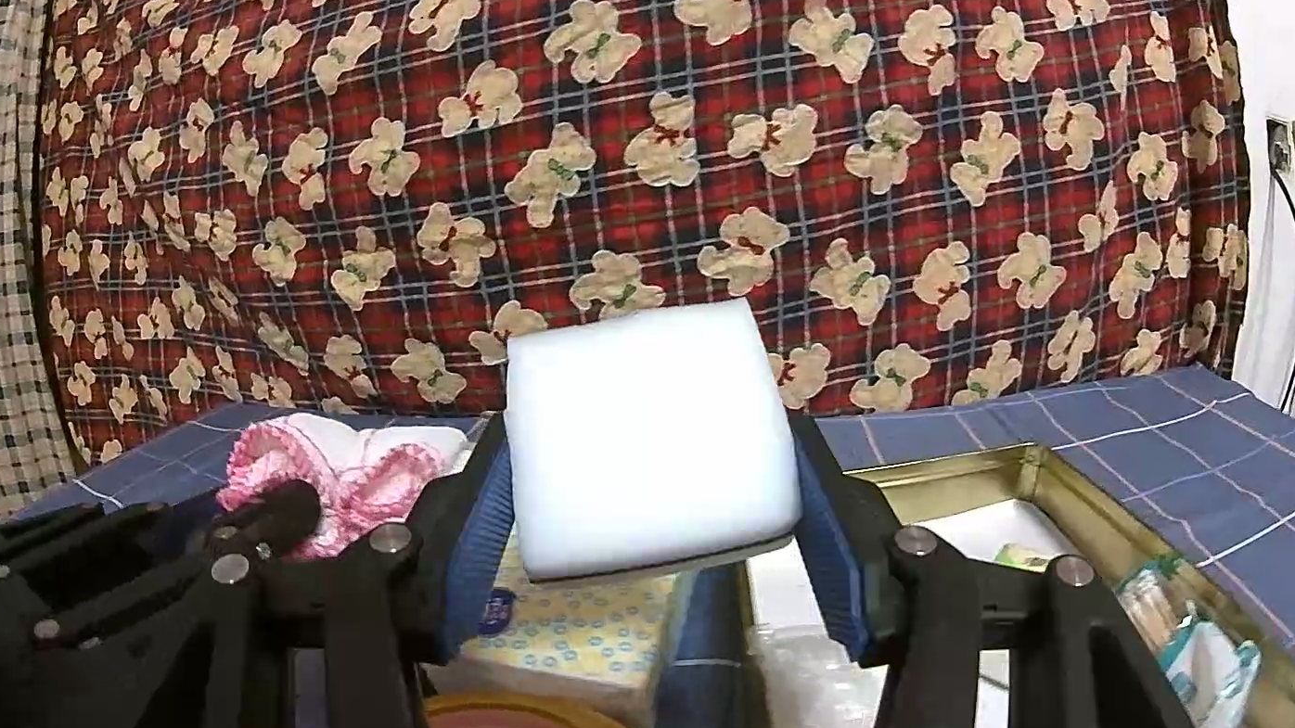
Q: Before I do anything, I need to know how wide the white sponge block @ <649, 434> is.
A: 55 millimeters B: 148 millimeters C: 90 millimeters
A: A
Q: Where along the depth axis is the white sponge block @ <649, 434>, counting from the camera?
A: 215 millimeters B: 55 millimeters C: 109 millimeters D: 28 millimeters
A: C
